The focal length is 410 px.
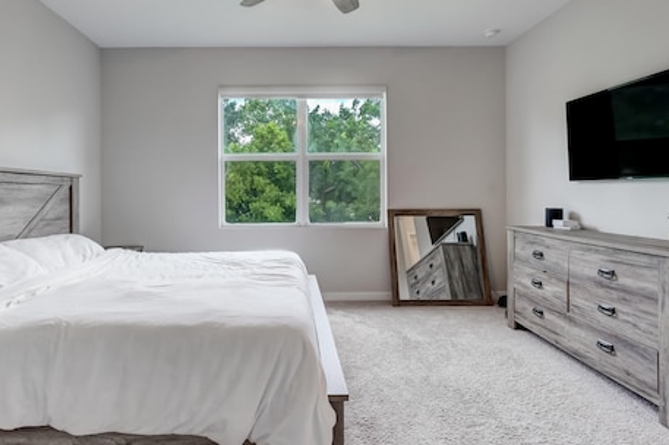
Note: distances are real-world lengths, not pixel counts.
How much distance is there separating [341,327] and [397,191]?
1.57 m

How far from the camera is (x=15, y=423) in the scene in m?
1.41

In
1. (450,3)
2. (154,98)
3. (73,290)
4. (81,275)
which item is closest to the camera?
(73,290)

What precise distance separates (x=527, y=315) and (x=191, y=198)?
3152 mm

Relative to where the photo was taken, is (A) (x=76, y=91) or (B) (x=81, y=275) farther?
(A) (x=76, y=91)

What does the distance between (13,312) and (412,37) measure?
3803 mm

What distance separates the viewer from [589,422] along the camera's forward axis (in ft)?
7.37

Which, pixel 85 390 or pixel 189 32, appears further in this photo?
pixel 189 32

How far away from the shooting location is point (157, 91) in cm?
395

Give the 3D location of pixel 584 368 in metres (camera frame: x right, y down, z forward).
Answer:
(1.57, 0.91, 2.89)

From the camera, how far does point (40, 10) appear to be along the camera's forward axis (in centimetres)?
284

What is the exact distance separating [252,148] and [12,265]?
2561 millimetres

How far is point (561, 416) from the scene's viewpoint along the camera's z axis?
2.28m

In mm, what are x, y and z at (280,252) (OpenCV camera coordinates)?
(-419, 218, 3099)

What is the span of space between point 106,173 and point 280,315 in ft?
10.8

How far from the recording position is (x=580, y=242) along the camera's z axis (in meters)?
2.75

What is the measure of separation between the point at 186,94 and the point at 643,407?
414 centimetres

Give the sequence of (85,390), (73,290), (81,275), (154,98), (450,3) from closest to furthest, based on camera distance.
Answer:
(85,390), (73,290), (81,275), (450,3), (154,98)

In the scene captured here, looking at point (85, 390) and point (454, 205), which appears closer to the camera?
point (85, 390)

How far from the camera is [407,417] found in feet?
7.14

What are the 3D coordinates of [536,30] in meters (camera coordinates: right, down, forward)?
(1.80, -1.75, 3.84)

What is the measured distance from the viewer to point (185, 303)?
1717 millimetres

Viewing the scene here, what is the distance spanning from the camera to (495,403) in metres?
2.38
